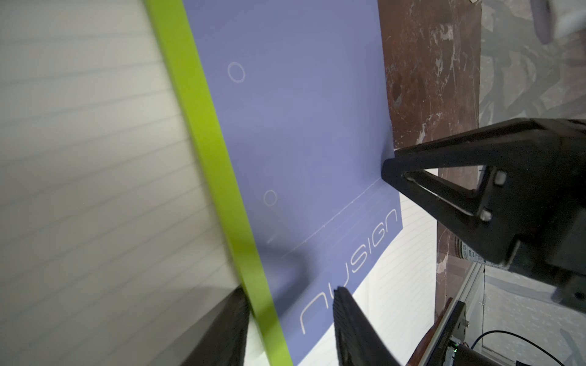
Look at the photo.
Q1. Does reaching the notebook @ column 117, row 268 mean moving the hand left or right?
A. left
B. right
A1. A

